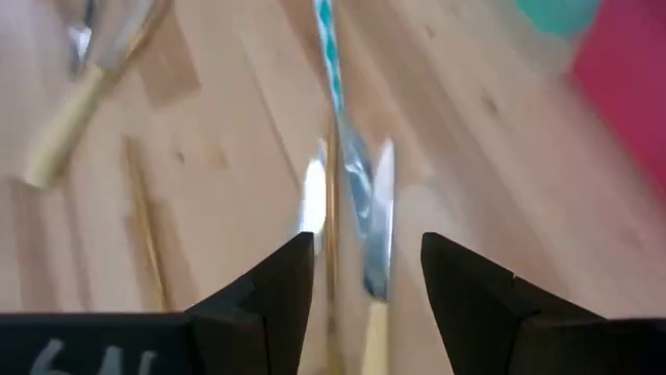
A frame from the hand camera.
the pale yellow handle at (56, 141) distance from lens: 0.27 metres.
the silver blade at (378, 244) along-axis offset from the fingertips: 0.10 metres.
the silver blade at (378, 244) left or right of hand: Right.
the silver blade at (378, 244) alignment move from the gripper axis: 0.02 metres to the right, 0.06 metres down.
